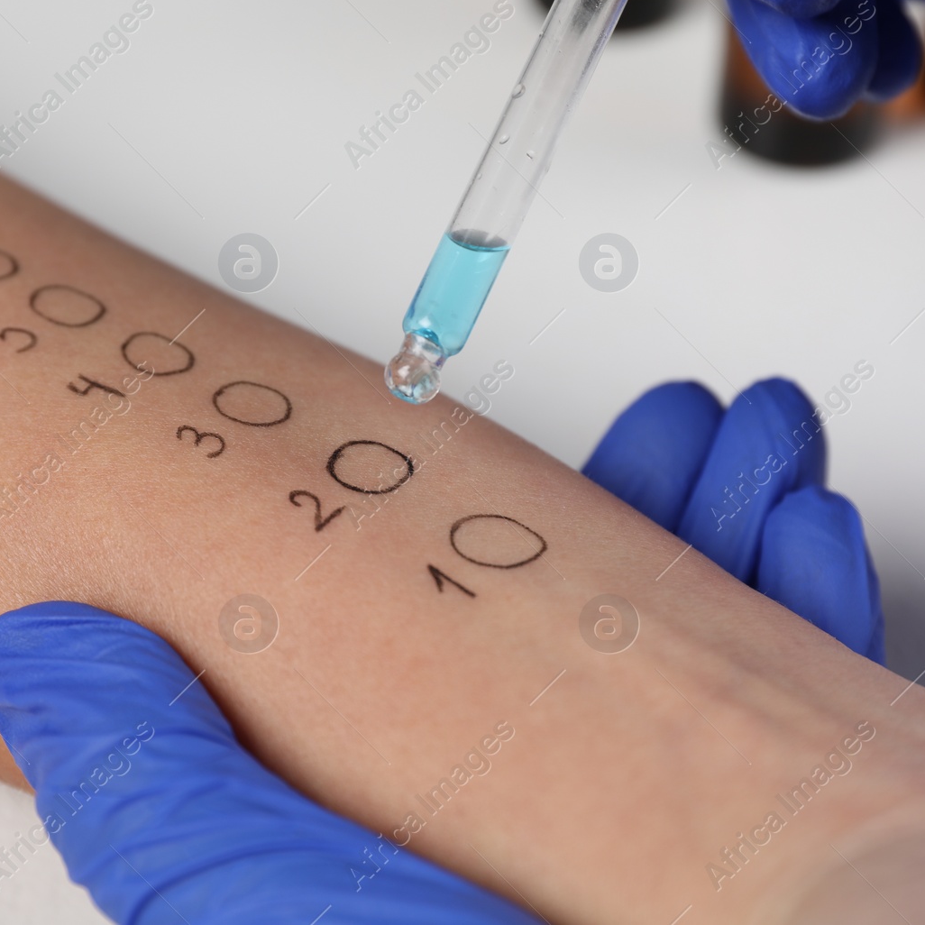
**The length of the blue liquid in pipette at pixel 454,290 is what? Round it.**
0.02 m.

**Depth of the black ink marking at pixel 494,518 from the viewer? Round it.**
0.25 m.

